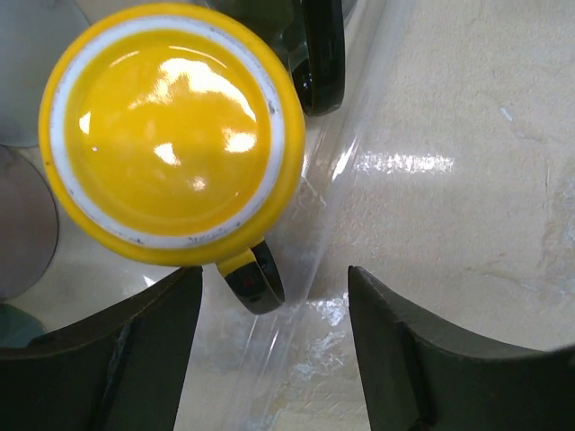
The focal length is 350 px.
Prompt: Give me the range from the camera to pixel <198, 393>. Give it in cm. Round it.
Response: About 20 centimetres

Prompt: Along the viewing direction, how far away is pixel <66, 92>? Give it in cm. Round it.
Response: About 10 centimetres

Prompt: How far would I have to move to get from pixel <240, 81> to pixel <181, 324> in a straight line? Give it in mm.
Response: About 83 millimetres

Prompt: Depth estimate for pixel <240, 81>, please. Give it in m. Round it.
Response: About 0.10 metres

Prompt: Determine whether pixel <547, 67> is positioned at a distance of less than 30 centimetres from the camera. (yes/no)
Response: Yes

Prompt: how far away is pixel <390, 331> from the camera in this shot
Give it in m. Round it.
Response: About 0.09 metres

